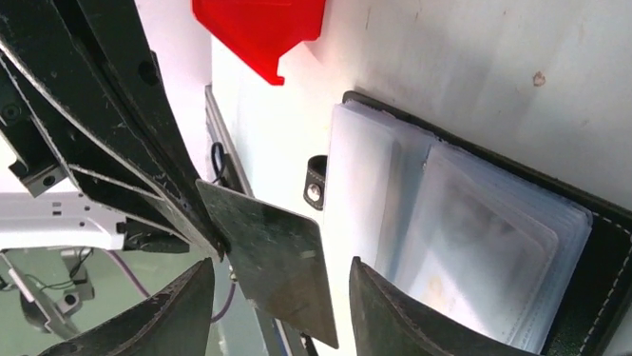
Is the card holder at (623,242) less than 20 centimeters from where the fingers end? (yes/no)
yes
